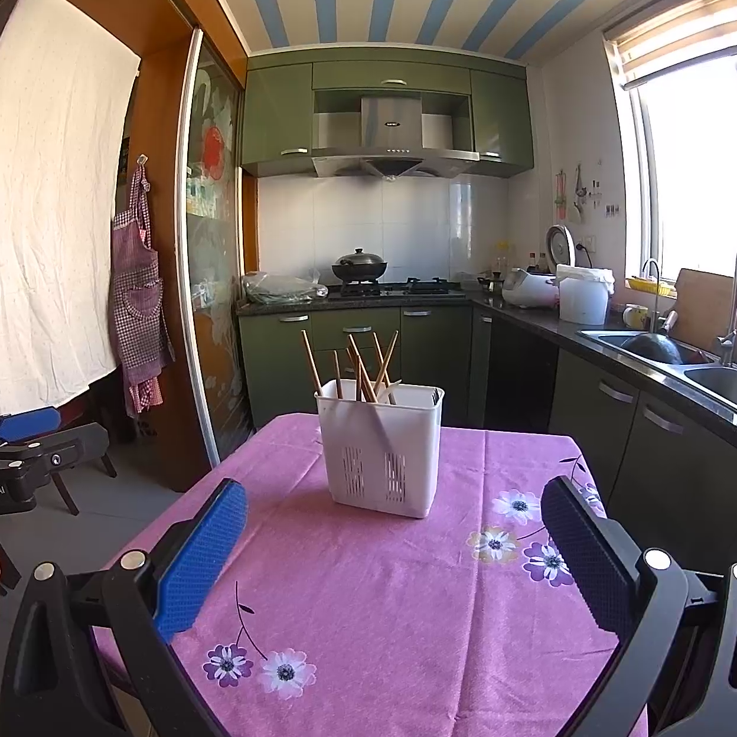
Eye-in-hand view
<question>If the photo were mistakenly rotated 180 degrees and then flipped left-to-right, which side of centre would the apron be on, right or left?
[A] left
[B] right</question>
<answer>A</answer>
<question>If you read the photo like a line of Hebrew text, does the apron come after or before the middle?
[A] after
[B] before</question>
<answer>A</answer>
